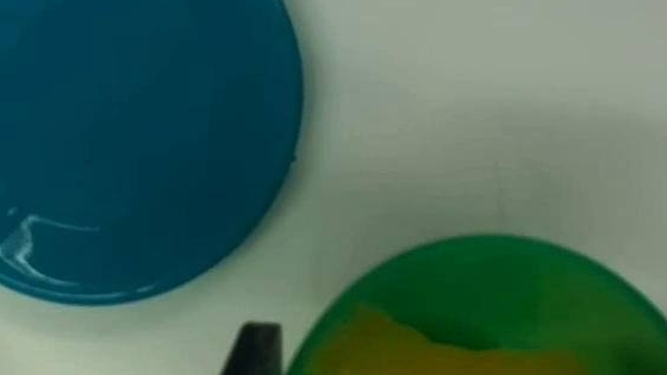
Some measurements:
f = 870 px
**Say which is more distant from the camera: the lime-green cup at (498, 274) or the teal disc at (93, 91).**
The teal disc.

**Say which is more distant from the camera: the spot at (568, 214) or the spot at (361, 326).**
The spot at (568, 214).

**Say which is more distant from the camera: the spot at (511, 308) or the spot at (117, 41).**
The spot at (117, 41).

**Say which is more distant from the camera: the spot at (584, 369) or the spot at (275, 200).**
The spot at (275, 200).

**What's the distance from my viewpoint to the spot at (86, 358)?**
Approx. 8.1 inches.

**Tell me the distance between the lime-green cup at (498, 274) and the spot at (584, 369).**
Approx. 0.9 inches.

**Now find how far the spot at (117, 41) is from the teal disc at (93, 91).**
Approx. 0.5 inches.

